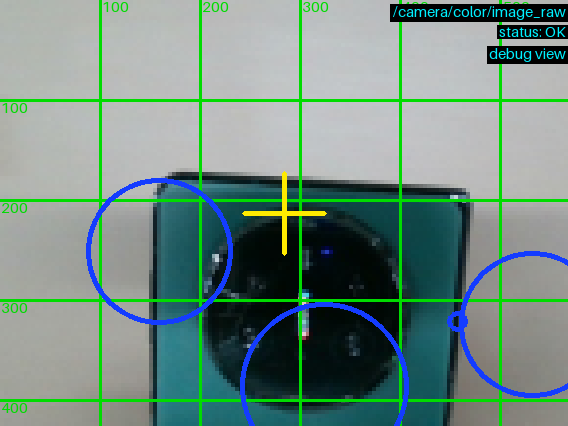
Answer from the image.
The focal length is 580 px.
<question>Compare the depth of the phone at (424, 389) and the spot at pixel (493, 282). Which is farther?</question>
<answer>The spot at pixel (493, 282).</answer>
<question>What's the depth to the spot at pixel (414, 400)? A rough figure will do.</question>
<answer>13 centimeters.</answer>
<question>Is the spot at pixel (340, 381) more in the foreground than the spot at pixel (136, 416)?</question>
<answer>Yes.</answer>
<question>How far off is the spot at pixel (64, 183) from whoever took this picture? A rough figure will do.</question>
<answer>22 centimeters.</answer>
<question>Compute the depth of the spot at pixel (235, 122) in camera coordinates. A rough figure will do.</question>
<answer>21 centimeters.</answer>
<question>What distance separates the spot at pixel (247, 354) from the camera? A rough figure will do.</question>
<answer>13 centimeters.</answer>
